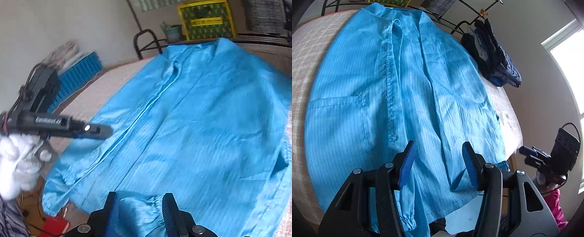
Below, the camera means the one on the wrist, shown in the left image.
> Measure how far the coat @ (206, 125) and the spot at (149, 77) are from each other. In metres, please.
I'd say 0.306 metres.
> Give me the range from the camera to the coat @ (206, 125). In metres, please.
I'd estimate 0.281 metres.
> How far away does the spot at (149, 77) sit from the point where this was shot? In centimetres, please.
Around 53.6 centimetres.
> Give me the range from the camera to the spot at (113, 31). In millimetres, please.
I'd estimate 1922 millimetres.
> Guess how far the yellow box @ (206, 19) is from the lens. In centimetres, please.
It's about 91.4 centimetres away.
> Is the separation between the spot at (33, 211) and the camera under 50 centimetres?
No.
